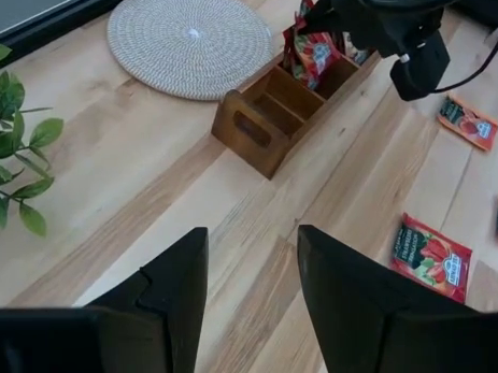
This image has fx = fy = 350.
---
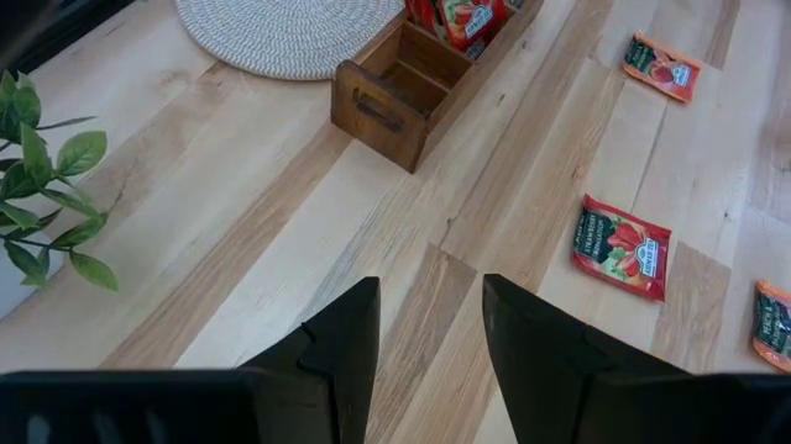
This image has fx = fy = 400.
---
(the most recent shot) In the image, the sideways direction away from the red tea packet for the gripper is left.
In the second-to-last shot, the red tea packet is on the right.
